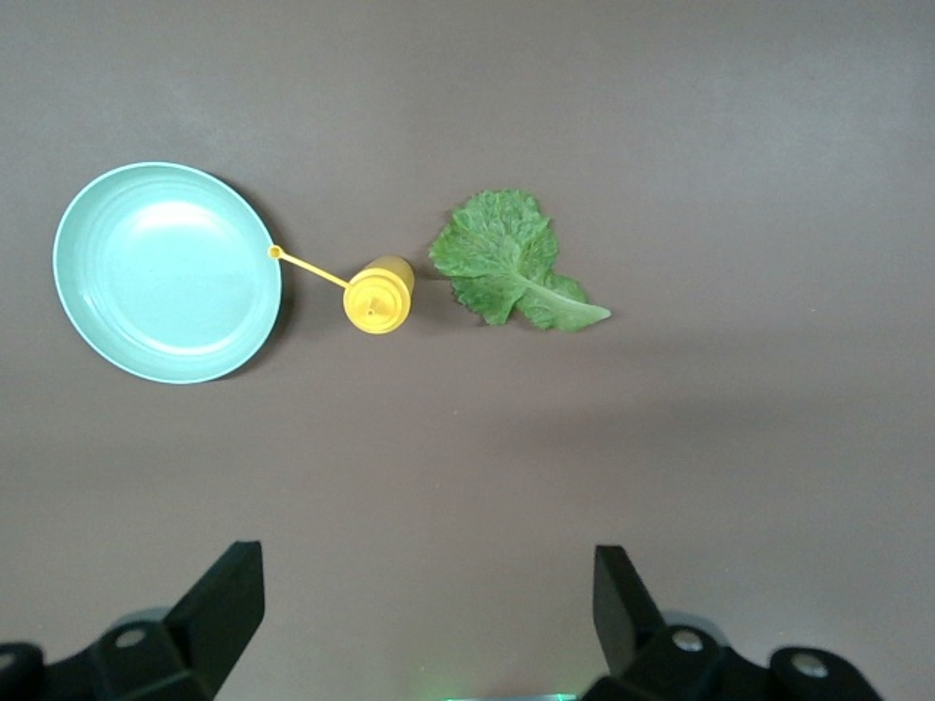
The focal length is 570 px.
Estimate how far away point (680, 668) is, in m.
0.10
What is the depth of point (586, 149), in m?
0.52
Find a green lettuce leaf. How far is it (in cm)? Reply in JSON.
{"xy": [498, 247], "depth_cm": 52.2}
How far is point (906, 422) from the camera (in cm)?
60.8
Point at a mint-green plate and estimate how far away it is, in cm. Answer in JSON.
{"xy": [167, 278], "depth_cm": 52.5}
